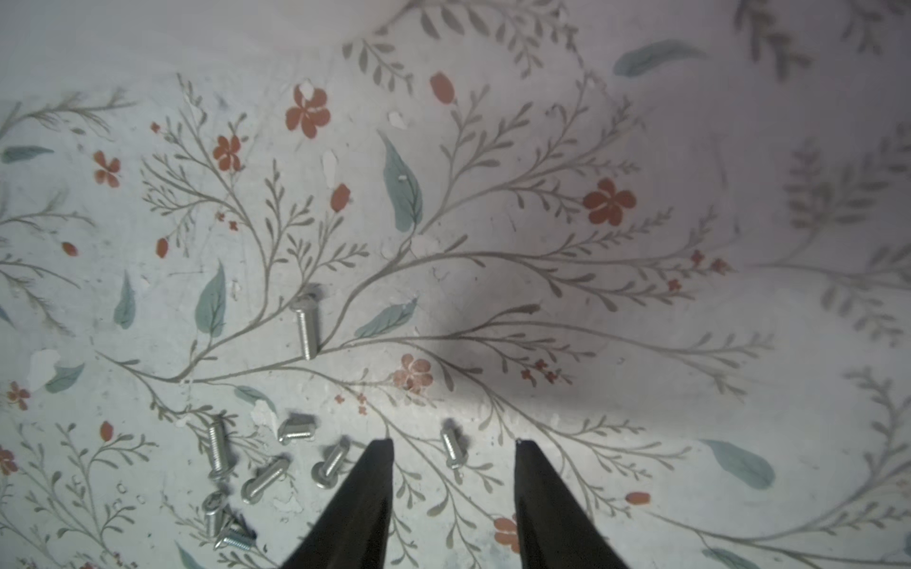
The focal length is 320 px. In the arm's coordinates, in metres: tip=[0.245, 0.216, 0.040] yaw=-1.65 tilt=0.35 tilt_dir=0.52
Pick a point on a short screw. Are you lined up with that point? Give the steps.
Short screw: pixel (450, 441)
Spot straight below the gripper: (468, 406)
Offset right in the picture ≈ -0.006 m
Offset up in the picture ≈ -0.013 m
Picture right, in the arm's axes = (cos(yaw), sin(yaw)) = (cos(-1.65), sin(-1.65)) = (-0.079, -0.997)
Picture up, in the arm's axes = (-sin(yaw), cos(yaw)) = (0.997, -0.079)
Move = offset right × picture right + offset up × picture up = -0.006 × (-0.079, -0.997) + (-0.013) × (0.997, -0.079) = (-0.012, 0.007) m
New position = tip + move = (0.245, 0.216) + (-0.012, 0.007) = (0.233, 0.223) m
Distance to move = √((-0.012)² + 0.007²) = 0.014 m
Lined up (within 0.02 m)? 0.014 < 0.02, so yes
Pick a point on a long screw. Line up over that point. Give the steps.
Long screw: pixel (219, 461)
Spot straight below the gripper: (468, 406)
Offset right in the picture ≈ -0.112 m
Offset up in the picture ≈ -0.035 m
Picture right, in the arm's axes = (cos(yaw), sin(yaw)) = (cos(-1.65), sin(-1.65)) = (-0.079, -0.997)
Picture up, in the arm's axes = (-sin(yaw), cos(yaw)) = (0.997, -0.079)
Move = offset right × picture right + offset up × picture up = -0.112 × (-0.079, -0.997) + (-0.035) × (0.997, -0.079) = (-0.026, 0.114) m
New position = tip + move = (0.245, 0.216) + (-0.026, 0.114) = (0.219, 0.330) m
Distance to move = √((-0.026)² + 0.114²) = 0.117 m
Lined up already (within 0.02 m)? 0.117 ≥ 0.02, so no
